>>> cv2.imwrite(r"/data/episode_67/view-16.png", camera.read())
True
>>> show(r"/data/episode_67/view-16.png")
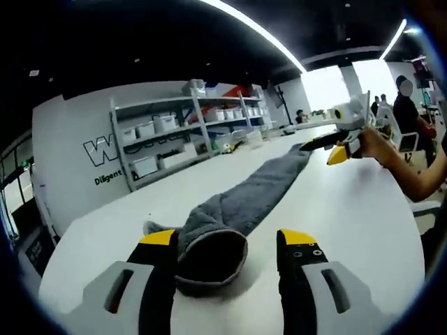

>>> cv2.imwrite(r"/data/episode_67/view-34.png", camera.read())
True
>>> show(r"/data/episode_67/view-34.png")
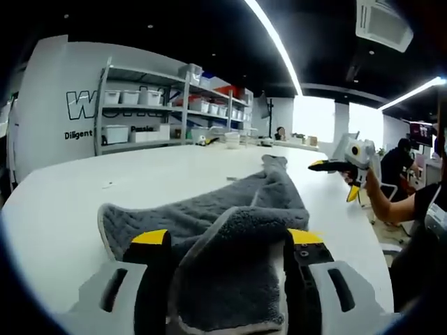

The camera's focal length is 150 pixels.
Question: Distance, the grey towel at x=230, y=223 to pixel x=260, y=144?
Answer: About 167 cm

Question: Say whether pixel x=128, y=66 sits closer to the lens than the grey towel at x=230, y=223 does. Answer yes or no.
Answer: No

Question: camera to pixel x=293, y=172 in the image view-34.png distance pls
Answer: About 55 cm

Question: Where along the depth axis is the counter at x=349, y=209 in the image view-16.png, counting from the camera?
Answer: About 17 cm

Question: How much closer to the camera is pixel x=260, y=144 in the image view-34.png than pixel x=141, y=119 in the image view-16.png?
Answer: 68 cm

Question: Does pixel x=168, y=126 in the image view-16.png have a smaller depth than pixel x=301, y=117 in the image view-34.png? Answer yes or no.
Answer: Yes

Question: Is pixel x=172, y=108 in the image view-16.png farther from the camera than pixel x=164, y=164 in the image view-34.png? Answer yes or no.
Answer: Yes

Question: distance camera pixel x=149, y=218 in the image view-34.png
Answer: About 19 cm

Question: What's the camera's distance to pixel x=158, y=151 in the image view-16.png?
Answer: About 264 cm

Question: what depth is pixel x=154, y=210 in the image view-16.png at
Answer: About 43 cm

